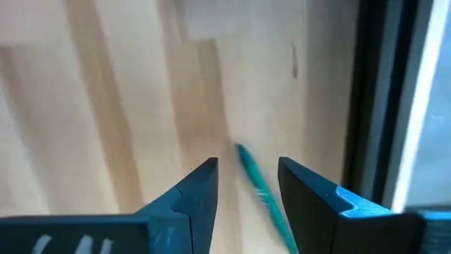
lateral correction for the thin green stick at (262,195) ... right by 1.0 centimetres
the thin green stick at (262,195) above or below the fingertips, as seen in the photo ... below
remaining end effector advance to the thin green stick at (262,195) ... 2.6 centimetres
